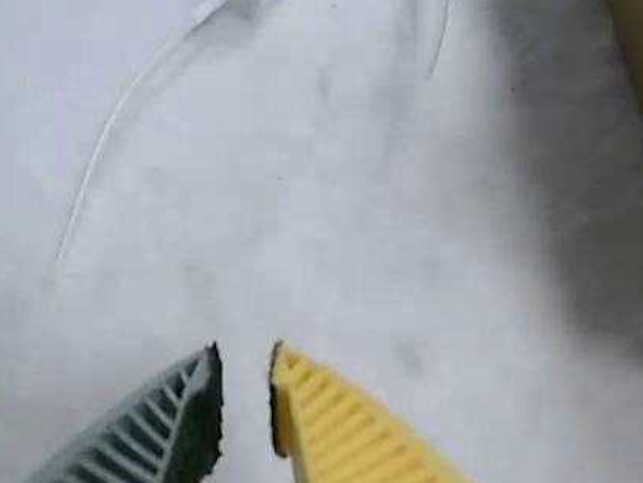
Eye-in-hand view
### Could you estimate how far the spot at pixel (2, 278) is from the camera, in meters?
0.204 m.

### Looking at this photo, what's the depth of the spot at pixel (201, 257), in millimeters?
Roughly 198 mm from the viewpoint.

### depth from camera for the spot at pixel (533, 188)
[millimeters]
Close to 193 mm.

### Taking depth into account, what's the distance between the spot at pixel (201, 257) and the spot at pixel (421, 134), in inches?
It's about 2.9 in.

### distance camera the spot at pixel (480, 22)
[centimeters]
It's about 21.8 cm away.

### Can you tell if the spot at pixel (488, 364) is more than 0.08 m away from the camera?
Yes.

